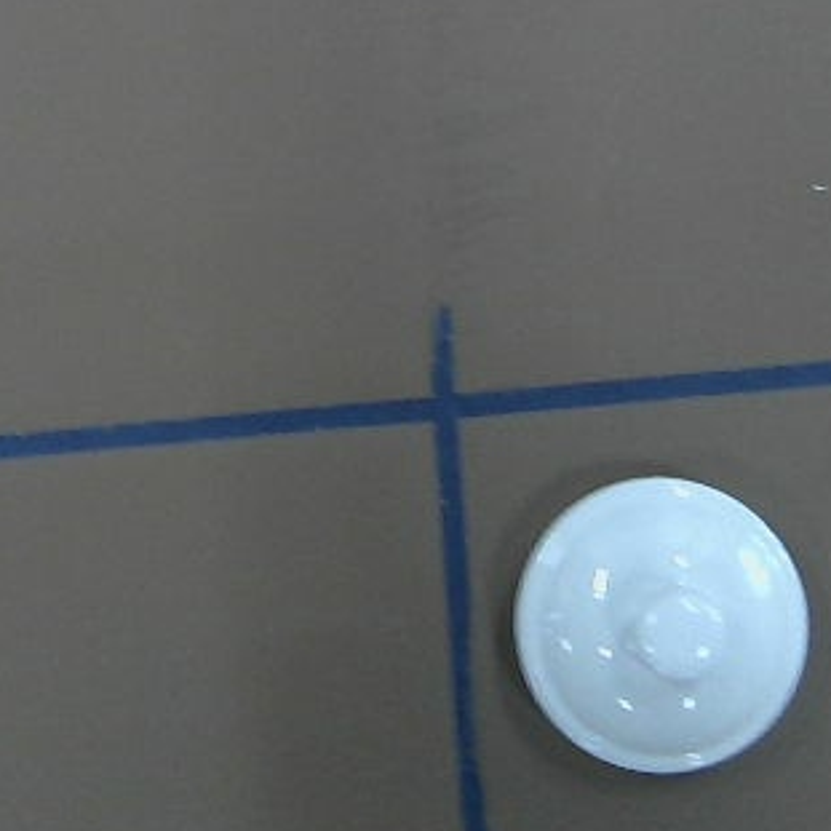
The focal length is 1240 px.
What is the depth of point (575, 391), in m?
0.47
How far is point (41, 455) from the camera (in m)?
0.47
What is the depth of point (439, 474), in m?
0.47
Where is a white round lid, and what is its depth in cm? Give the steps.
Position in the image: (658, 610)
Endpoints: (517, 625), (808, 625)
Span in the image = 808 - 517 = 291 px
True span ~ 10.8 cm
Distance from the camera = focal length * true span / span in the image = 1240 * 10.8 / 291 = 46.0 cm
